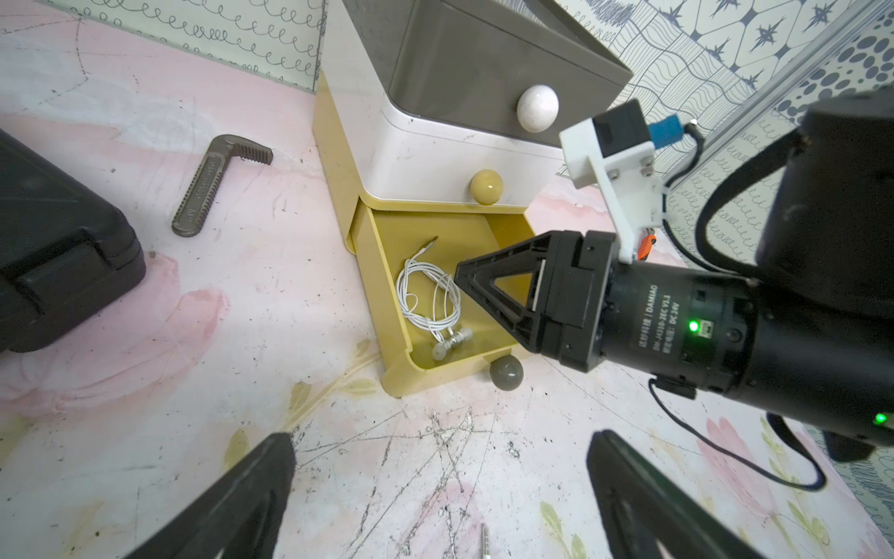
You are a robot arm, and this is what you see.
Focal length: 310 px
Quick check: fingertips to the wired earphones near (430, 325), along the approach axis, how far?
That'd be 17.2 cm.
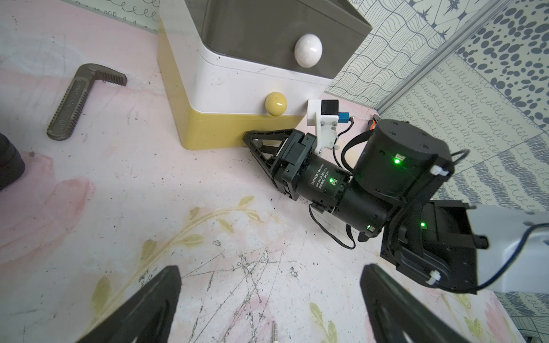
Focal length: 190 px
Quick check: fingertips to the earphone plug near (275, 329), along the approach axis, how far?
That'd be 5.4 cm.
